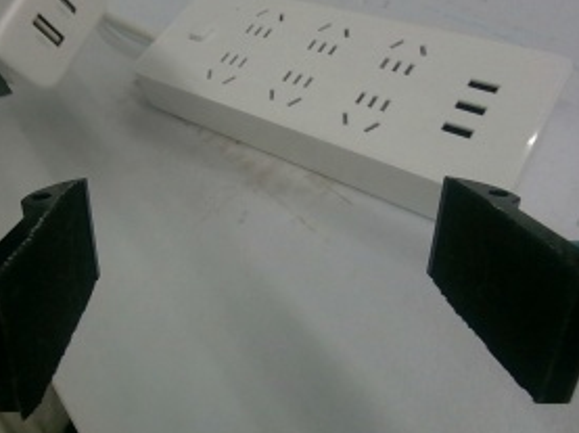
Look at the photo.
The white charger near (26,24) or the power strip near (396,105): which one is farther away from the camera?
power strip
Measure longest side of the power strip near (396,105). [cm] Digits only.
21.0
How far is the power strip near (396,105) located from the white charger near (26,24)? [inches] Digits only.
6.2
